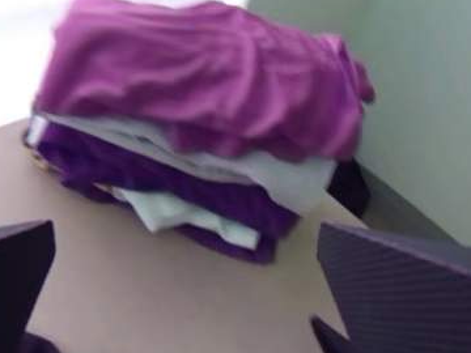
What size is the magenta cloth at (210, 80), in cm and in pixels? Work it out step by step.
True size ≈ 30.9 cm
Edges: (54, 36), (360, 122)
Size in the image = √((360 − 54)² + (122 − 36)²) = 318 px
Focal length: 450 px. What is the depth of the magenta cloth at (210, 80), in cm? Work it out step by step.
Distance = focal length × true size ÷ size in the image = 450 × 30.9 ÷ 318 = 43.7 cm
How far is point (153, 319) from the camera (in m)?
0.423
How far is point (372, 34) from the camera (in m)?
1.715
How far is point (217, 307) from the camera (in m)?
0.450
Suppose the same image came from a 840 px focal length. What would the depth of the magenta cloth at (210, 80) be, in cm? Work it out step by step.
Distance = focal length × true size ÷ size in the image = 840 × 30.9 ÷ 318 = 81.6 cm
